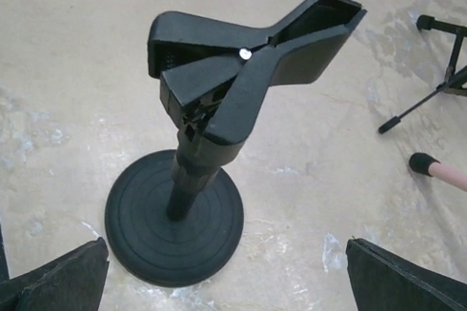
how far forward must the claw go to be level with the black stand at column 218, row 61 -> 3.4 cm.
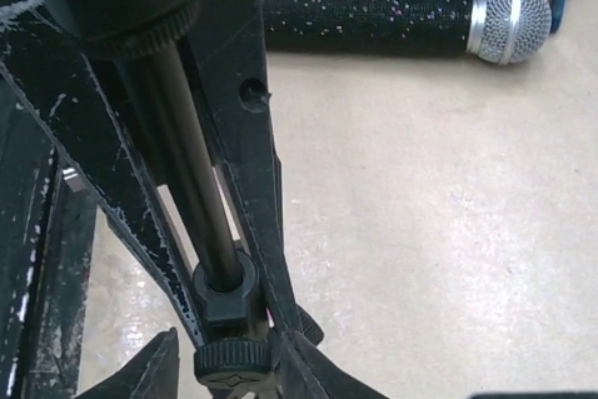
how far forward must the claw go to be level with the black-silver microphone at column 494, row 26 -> 25.7 cm.
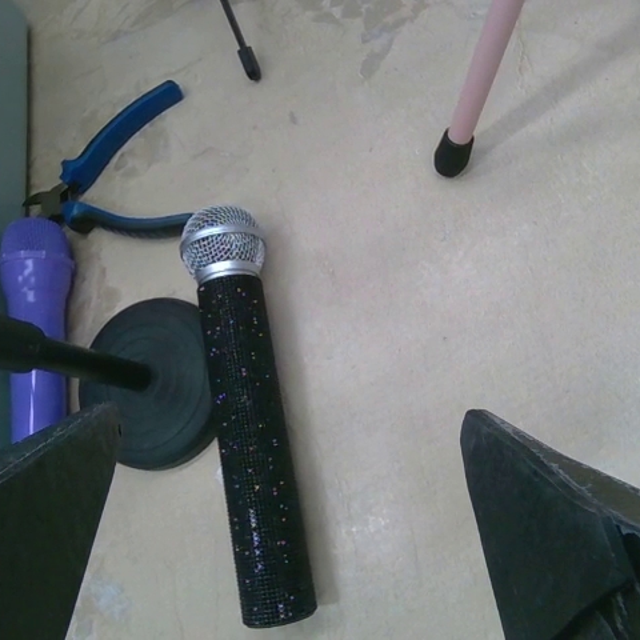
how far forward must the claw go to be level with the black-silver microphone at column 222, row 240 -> 17.3 cm.
